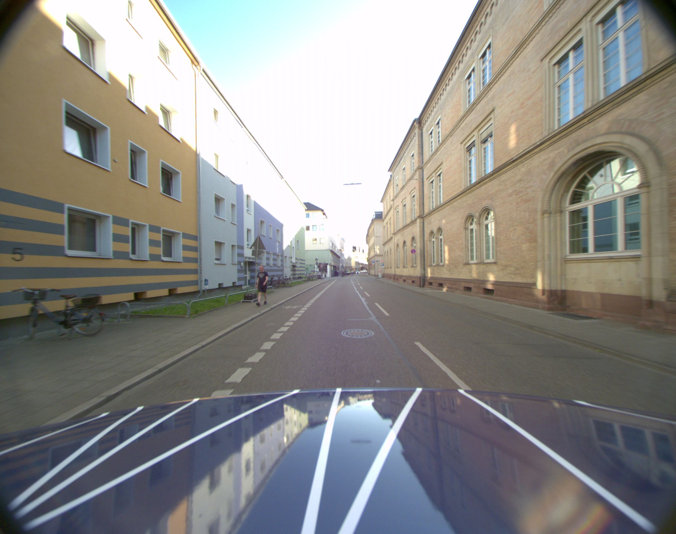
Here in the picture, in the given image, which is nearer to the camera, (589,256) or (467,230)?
(589,256)

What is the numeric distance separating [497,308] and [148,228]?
13.8 metres

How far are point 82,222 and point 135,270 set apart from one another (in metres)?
1.99

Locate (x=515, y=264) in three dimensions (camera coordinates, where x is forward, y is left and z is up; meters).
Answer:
(9.69, -7.18, 0.22)

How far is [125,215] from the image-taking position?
8.06m

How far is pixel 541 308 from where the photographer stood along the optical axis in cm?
823

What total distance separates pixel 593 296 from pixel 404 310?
220 inches

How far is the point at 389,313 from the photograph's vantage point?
850 centimetres

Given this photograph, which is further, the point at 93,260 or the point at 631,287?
the point at 93,260

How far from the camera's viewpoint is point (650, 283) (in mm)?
5436

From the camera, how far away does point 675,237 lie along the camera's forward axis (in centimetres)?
506

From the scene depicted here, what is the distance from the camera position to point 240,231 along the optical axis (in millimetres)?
16870

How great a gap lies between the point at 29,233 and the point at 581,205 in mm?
14977

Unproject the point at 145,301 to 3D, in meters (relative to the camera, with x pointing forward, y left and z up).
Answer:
(8.85, 7.23, -1.17)

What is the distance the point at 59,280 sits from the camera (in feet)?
20.1

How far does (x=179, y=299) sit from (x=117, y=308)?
9.99 ft

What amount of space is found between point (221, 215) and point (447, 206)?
570 inches

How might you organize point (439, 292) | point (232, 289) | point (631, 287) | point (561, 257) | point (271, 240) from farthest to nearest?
point (271, 240)
point (232, 289)
point (439, 292)
point (561, 257)
point (631, 287)

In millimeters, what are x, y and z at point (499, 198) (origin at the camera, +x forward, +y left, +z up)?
(10530, -7095, 3166)

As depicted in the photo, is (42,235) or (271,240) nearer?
(42,235)

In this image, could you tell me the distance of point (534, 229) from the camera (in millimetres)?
8675

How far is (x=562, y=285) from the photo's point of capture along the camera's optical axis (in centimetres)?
793

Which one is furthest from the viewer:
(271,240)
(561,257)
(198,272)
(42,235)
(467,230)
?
(271,240)
